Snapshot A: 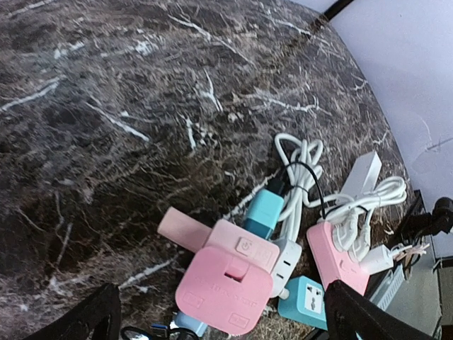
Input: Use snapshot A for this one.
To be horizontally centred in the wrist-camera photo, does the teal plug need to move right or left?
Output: Left
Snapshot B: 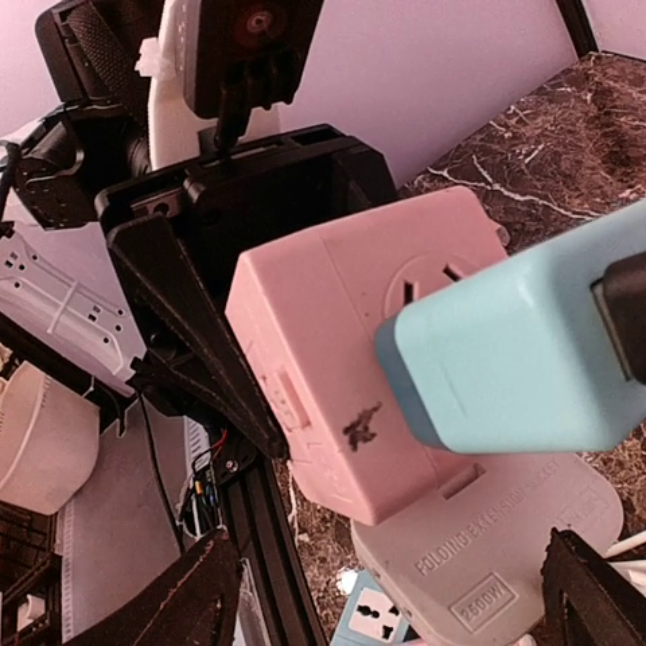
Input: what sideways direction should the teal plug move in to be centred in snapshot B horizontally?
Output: Left
